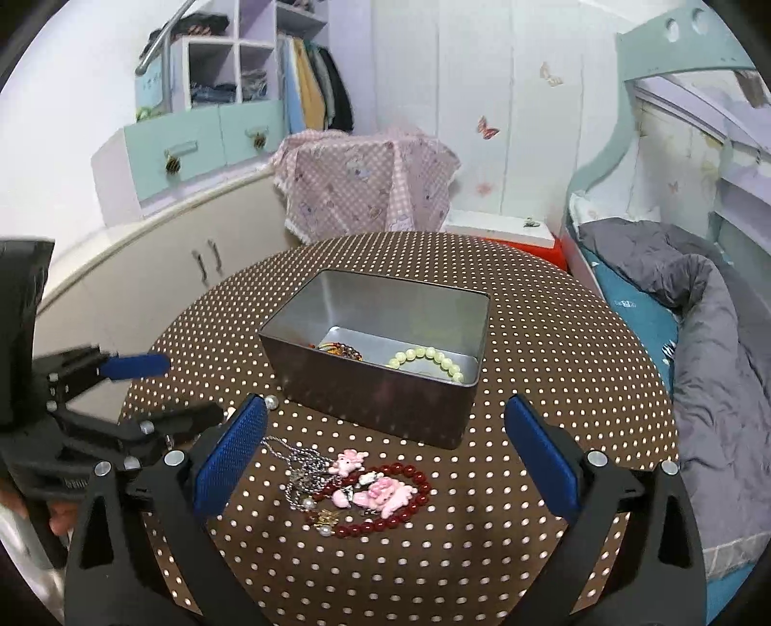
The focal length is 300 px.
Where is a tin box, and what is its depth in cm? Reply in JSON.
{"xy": [376, 371], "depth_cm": 16.0}
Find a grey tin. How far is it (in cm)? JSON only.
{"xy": [381, 308], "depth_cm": 25.5}
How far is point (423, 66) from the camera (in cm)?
115.9
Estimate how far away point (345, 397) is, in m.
0.186
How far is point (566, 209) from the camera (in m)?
1.344
